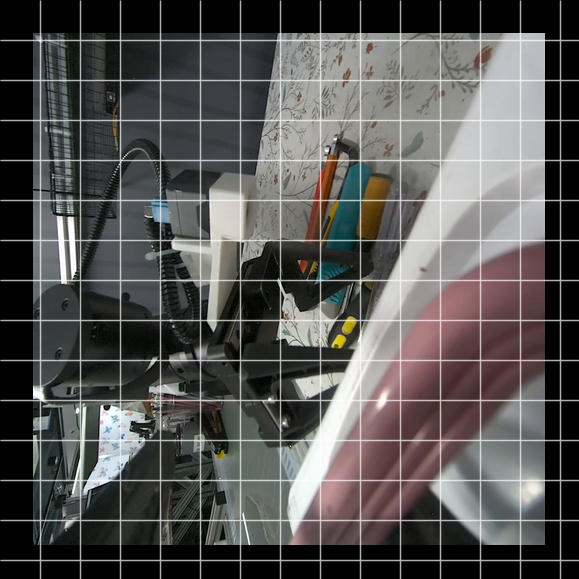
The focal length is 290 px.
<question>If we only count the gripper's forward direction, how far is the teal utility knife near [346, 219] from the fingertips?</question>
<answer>About 23.7 centimeters, forward only.</answer>
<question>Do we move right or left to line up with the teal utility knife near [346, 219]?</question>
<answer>From what I can see, right.</answer>
